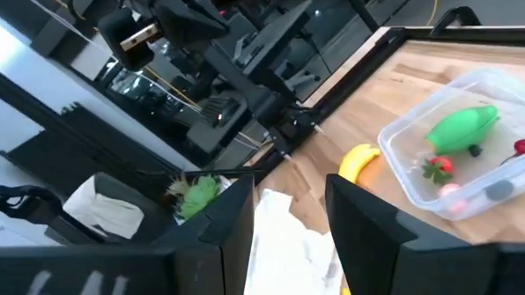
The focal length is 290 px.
Q1. Under 200 millimetres from my fingertips to the red berry seen at column 521, row 145?
A1. no

